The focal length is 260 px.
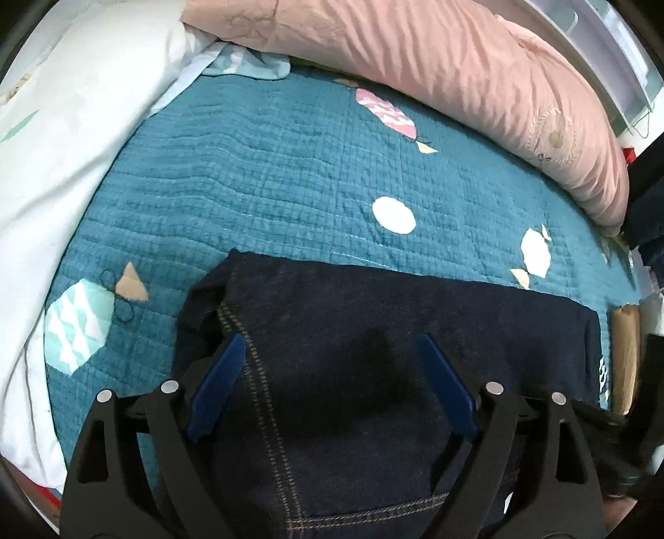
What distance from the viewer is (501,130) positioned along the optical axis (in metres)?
0.29

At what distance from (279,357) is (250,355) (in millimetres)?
15

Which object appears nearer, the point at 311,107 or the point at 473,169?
the point at 311,107

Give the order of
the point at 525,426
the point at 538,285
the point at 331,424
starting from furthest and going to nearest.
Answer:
the point at 538,285 → the point at 331,424 → the point at 525,426

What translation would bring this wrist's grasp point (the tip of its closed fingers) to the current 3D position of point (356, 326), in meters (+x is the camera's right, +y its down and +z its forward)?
(0.014, -0.001, 0.011)

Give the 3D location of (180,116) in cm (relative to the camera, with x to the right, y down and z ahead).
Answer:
(-17.5, -17.4, 21.7)

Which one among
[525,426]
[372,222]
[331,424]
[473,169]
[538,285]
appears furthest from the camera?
[473,169]

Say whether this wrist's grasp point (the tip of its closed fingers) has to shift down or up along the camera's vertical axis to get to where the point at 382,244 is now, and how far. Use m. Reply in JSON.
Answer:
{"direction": "up", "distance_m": 0.054}

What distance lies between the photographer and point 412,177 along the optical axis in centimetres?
25.5

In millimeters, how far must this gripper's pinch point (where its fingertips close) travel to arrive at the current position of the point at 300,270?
42

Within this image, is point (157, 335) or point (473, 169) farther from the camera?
point (473, 169)

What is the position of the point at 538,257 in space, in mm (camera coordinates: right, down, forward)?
(288, -14, 273)

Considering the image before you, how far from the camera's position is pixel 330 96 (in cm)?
28.0

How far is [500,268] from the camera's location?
0.784 feet

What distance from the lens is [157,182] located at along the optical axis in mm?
181

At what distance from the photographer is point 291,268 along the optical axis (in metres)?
0.15

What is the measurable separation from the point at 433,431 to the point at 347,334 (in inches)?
3.34

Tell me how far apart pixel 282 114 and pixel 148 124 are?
16.3cm

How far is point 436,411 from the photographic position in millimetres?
130

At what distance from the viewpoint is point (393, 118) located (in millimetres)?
291

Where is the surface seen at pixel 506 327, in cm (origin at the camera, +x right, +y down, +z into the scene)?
(15.0, 5.1, 17.9)

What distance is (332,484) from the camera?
10.4cm

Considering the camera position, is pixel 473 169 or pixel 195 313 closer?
pixel 195 313

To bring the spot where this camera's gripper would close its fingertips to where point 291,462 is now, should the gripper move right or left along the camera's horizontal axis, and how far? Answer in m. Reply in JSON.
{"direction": "left", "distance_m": 0.022}

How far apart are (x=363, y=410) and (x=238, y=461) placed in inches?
2.95

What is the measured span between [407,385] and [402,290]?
2.38 inches

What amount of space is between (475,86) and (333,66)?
7.70 inches
